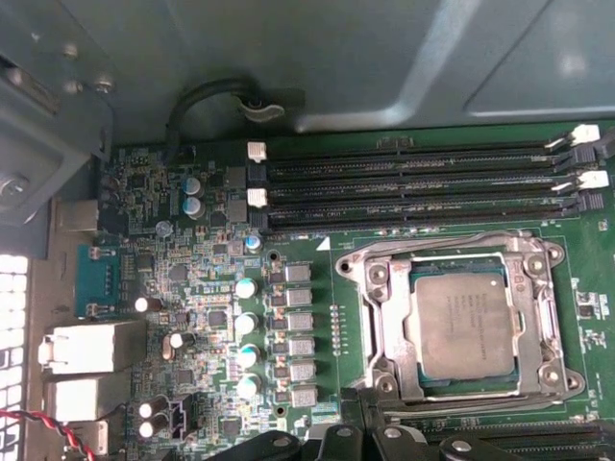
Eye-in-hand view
Query: how far away is the green circuit board from the camera in this shot
Roughly is fine.
Result: 7 inches.
Query: Tell me if the square dull silver-grey cpu is wider than 2 inches.
Result: Nope.
